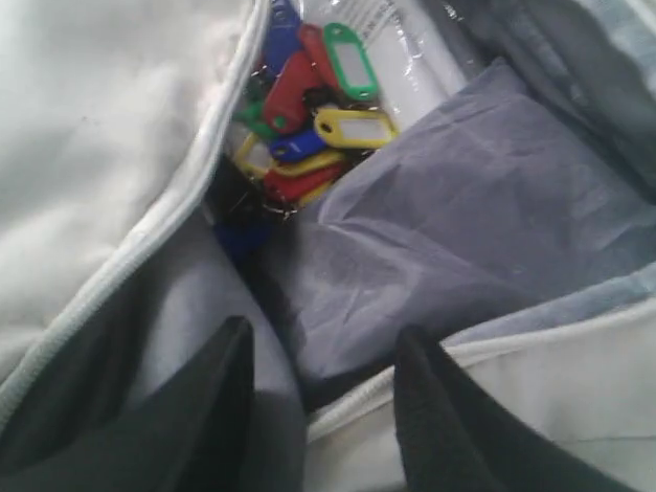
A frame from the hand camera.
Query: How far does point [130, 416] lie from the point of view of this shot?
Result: 3.0 in
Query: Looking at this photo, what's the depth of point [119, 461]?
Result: 2.6 in
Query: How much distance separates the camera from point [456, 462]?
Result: 3.0 in
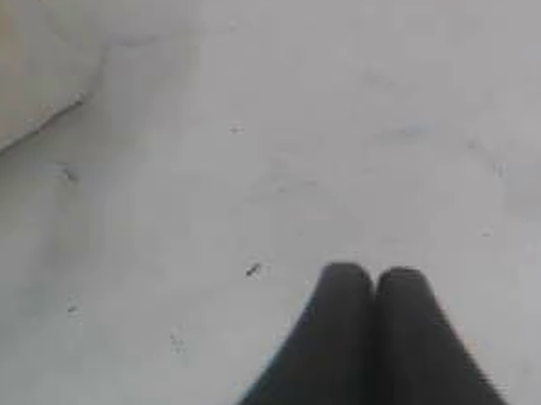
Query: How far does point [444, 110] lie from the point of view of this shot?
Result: 17.3 in
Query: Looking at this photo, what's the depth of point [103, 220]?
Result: 15.7 in
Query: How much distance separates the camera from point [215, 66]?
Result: 19.1 in
